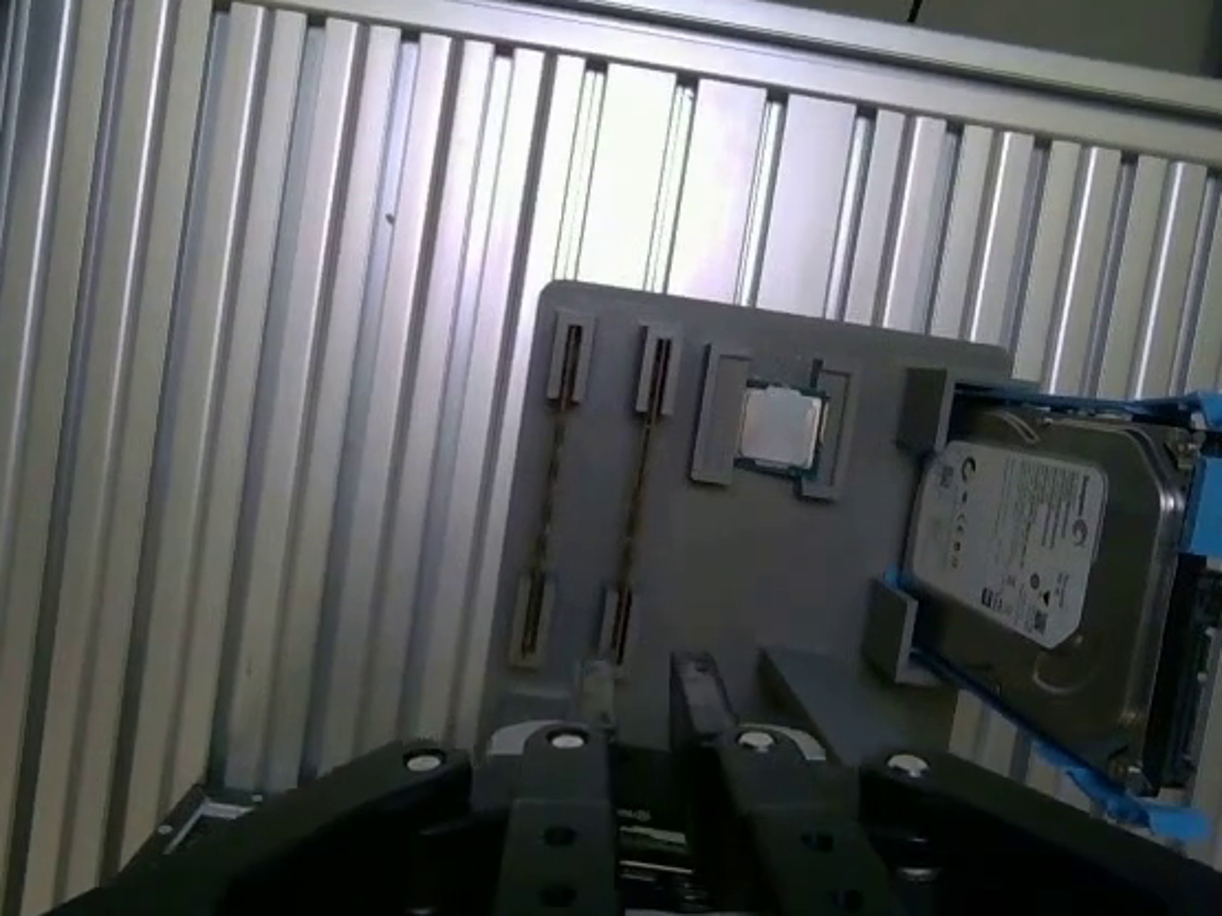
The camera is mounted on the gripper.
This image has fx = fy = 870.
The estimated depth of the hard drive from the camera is 277 mm.
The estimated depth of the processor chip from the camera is 361 mm.
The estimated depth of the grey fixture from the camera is 373 mm.
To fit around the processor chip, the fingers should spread 32 mm.
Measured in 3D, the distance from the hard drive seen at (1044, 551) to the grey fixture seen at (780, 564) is 117 mm.
